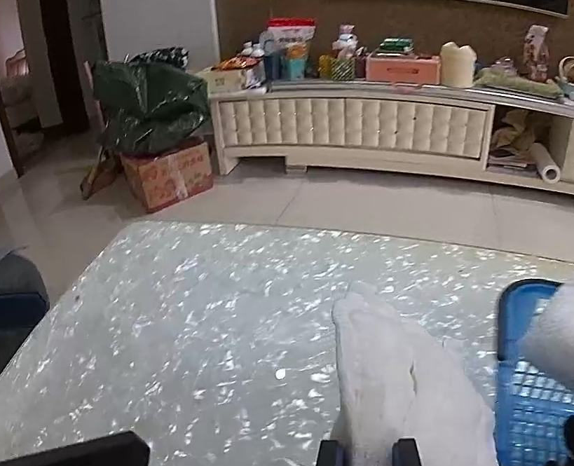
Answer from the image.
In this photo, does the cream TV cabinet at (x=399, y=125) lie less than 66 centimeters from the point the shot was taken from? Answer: no
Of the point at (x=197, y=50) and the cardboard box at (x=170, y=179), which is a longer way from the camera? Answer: the point at (x=197, y=50)
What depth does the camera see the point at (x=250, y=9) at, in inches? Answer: approximately 72.5 inches
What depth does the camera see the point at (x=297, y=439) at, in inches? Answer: approximately 13.6 inches
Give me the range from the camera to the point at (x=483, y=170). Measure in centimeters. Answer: approximately 155.8 centimeters
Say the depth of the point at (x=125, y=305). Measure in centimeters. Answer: approximately 54.3 centimeters
